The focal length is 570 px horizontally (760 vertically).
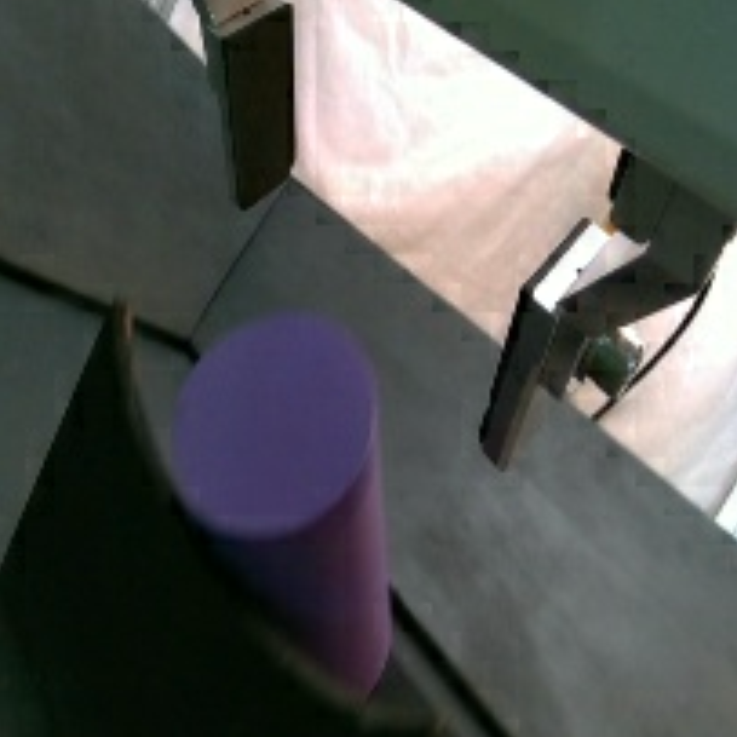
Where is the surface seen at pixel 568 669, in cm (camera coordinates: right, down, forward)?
(11.3, 12.8, 32.2)

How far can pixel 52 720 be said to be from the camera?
140 millimetres

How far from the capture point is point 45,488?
0.156m

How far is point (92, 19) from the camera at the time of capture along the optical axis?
405 mm

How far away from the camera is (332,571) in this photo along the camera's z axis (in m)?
0.134

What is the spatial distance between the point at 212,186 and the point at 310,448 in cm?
41.5

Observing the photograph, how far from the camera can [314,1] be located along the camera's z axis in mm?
742

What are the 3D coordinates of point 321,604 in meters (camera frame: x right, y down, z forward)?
(-0.012, 0.044, 0.139)

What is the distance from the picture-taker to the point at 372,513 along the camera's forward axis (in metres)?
0.143

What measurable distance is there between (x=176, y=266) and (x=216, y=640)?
0.367 meters

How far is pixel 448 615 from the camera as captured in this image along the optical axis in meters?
0.334

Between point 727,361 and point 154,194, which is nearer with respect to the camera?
point 154,194

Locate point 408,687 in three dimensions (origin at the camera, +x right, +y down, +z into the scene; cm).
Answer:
(1.4, 8.5, 19.9)

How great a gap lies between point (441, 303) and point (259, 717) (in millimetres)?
415

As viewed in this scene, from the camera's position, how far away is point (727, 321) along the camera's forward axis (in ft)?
1.624

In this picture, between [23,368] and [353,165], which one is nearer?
[23,368]

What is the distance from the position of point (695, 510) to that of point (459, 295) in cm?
26.3

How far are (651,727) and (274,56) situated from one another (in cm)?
31.4

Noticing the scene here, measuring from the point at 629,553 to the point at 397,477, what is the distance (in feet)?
0.503

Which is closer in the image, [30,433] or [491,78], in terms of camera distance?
[30,433]

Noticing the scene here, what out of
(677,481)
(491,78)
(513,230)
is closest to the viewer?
(677,481)

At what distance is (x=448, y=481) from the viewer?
39.1cm

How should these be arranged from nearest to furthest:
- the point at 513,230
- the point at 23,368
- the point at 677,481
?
the point at 23,368
the point at 677,481
the point at 513,230
